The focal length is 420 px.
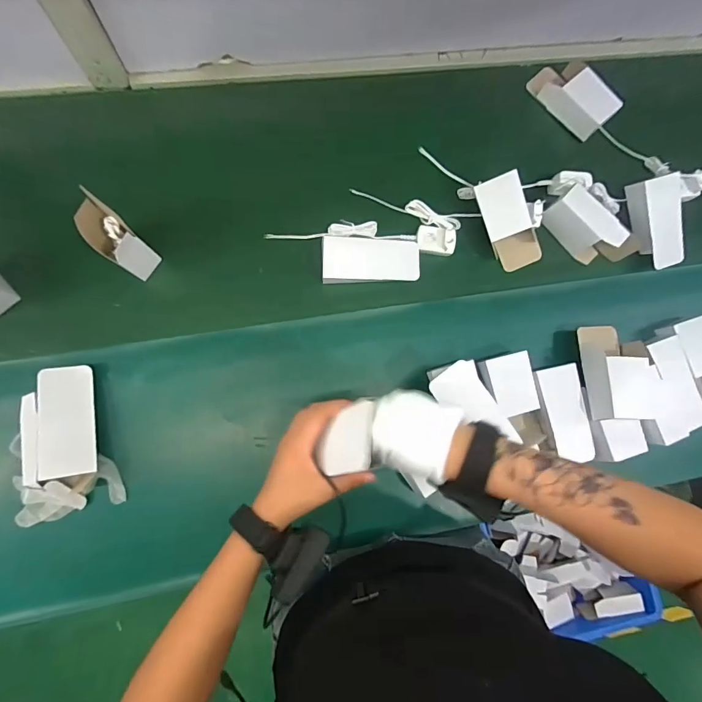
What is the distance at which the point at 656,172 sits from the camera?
0.716 metres

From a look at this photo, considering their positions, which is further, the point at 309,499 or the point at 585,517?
the point at 309,499

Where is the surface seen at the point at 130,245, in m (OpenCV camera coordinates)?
(-0.284, -0.136, 0.537)

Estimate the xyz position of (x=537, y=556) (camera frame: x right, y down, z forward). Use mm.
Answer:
(487, 537, 1089)

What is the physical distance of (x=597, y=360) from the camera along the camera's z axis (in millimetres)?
613

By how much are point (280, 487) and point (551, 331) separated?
509 mm

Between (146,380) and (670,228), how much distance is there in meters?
0.849

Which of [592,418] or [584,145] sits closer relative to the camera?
[592,418]

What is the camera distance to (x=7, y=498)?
57.1 centimetres

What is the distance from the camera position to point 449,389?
54.7cm

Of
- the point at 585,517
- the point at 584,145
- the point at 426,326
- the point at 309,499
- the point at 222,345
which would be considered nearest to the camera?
the point at 585,517

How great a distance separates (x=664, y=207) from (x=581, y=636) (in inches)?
39.78

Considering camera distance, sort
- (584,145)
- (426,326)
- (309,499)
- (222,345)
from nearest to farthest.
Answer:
(309,499) < (222,345) < (426,326) < (584,145)

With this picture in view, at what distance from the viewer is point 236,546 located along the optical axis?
1.254 ft

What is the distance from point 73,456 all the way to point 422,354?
19.95 inches

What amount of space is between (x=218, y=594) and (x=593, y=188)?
2.522 feet

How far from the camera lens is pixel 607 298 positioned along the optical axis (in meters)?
0.675

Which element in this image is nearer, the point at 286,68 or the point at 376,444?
the point at 376,444

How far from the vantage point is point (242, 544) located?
1.257 feet

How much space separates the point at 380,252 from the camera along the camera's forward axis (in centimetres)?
63.9

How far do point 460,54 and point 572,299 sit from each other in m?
0.468

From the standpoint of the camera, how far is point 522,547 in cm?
106.2

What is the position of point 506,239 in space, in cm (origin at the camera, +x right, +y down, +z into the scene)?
(24.7, -17.8, 66.3)
